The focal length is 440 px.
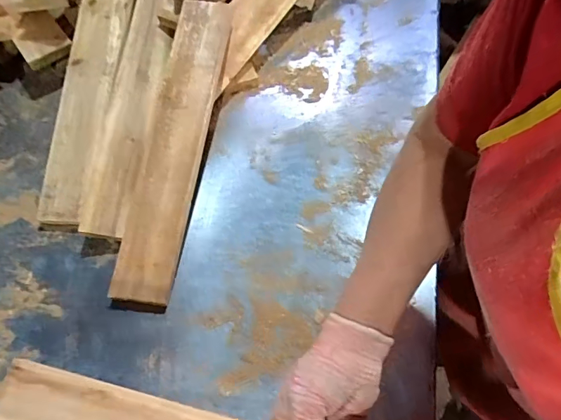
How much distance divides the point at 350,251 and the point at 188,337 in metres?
0.26

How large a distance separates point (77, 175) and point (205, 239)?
22.3 centimetres

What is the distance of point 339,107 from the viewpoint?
0.81m

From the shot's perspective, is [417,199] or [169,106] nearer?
[417,199]

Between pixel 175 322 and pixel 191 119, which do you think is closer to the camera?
pixel 175 322

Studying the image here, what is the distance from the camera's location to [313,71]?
86.2cm

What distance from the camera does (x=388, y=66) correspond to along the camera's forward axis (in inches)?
33.57

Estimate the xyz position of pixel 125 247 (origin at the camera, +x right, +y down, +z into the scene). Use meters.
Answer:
(-0.223, 0.056, 0.651)

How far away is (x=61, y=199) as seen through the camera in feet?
2.33

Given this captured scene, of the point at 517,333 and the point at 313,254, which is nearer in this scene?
the point at 517,333

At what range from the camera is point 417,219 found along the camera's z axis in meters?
0.40

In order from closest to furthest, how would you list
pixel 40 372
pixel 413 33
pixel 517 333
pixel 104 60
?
pixel 517 333, pixel 40 372, pixel 104 60, pixel 413 33

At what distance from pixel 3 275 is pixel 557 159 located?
737 mm

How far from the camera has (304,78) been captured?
85.4 cm

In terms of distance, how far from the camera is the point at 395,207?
41.6 centimetres

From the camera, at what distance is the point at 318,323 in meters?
0.60

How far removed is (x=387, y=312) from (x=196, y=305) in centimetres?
31.8

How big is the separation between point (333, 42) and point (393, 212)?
59.5 cm

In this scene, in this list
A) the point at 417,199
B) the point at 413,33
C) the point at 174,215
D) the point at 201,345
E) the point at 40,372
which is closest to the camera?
the point at 417,199

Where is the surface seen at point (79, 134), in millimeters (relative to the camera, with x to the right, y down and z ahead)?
(-320, -118, 743)

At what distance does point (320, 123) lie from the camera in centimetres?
78.9

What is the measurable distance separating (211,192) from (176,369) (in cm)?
28.7

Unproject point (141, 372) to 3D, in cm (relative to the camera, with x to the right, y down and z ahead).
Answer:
(-18.4, 21.7, 57.9)
